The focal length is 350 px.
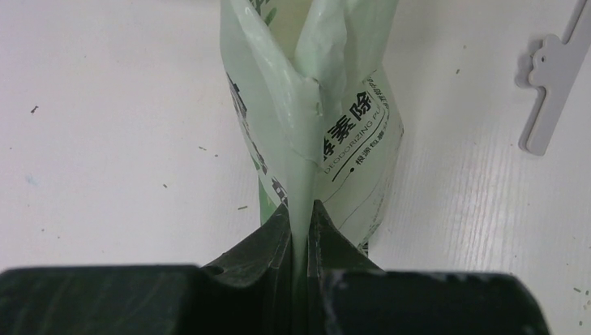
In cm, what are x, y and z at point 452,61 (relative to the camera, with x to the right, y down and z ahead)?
(14.7, -10.0, 31.9)

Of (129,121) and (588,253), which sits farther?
(129,121)

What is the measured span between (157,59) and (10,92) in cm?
20.6

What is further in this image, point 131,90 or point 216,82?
point 131,90

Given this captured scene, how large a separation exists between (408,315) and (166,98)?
0.405 meters

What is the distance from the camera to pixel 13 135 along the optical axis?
0.450m

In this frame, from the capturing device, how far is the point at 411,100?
0.329m

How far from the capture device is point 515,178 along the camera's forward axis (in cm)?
30.6

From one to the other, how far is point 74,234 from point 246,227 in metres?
0.215

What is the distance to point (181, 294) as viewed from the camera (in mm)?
33

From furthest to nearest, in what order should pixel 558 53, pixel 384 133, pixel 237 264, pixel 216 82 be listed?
pixel 216 82 → pixel 558 53 → pixel 384 133 → pixel 237 264

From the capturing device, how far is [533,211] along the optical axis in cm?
30.2

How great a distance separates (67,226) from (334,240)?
0.438m

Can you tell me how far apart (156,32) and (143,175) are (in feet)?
0.524

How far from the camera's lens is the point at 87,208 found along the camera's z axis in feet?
1.387

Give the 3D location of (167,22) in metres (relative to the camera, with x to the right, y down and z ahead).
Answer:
(-0.141, -0.161, 0.395)

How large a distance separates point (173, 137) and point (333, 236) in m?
0.333

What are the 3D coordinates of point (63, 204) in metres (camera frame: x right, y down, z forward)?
(-0.274, 0.043, 0.431)

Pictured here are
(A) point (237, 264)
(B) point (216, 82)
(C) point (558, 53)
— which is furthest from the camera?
(B) point (216, 82)

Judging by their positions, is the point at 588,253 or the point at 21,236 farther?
the point at 21,236

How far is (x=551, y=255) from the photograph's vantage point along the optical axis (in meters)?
0.299

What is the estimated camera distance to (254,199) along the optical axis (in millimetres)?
370

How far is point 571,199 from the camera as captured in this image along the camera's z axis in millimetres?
294
